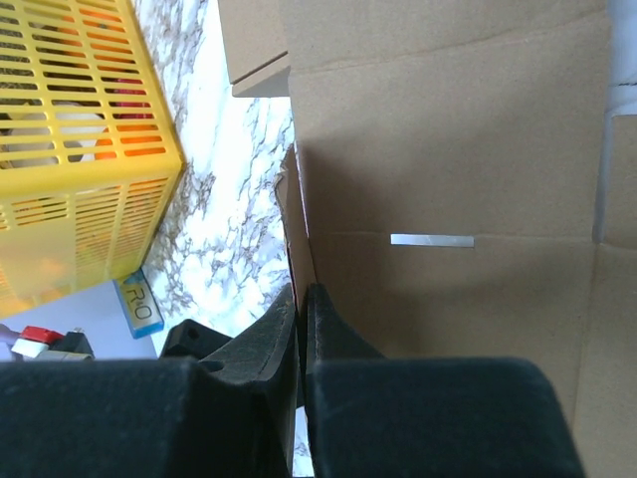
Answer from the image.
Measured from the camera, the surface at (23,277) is 484 mm away.
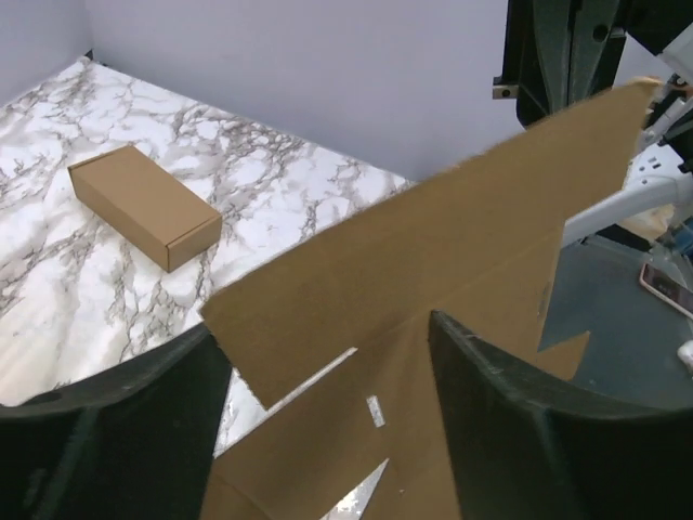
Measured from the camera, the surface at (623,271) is 842 mm away.
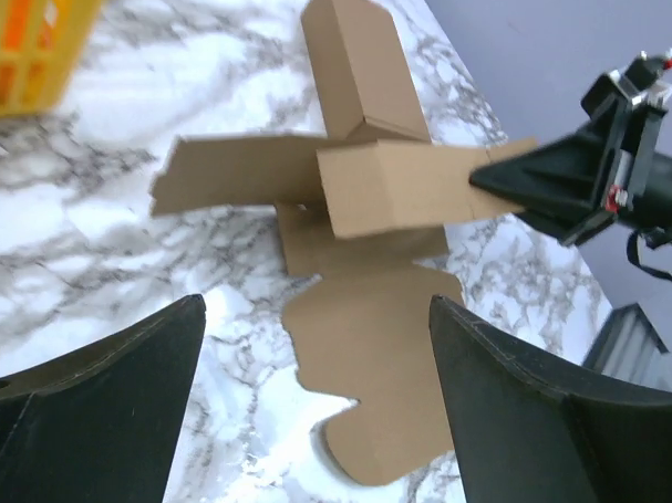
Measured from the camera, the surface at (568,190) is 304 mm away.
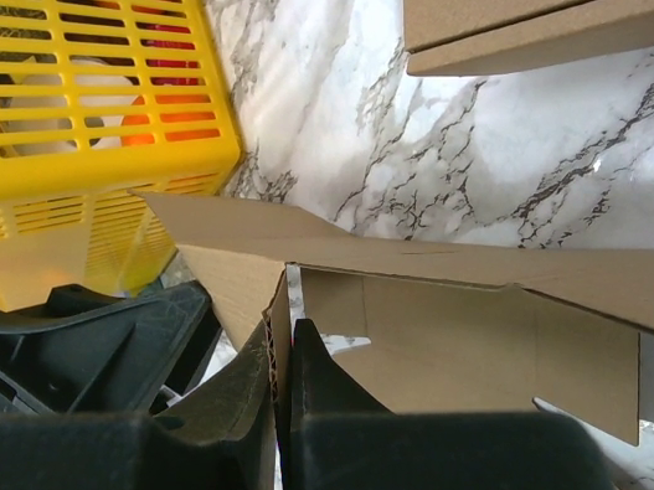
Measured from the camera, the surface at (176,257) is 588 mm away.
